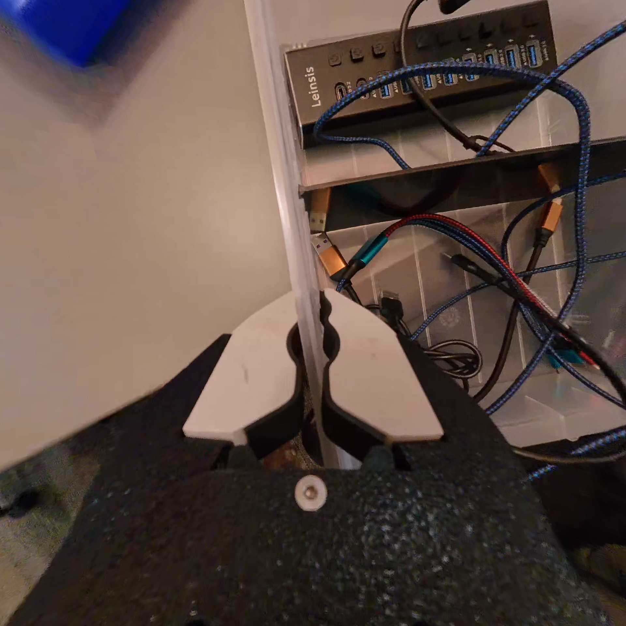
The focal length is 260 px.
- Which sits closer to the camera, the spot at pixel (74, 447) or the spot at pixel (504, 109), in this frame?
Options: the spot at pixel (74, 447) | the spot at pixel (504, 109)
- the spot at pixel (504, 109)
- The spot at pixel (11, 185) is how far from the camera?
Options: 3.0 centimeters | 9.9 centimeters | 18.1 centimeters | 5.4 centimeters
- 18.1 centimeters
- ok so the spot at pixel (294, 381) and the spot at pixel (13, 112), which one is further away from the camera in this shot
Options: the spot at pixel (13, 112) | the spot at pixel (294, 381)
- the spot at pixel (13, 112)
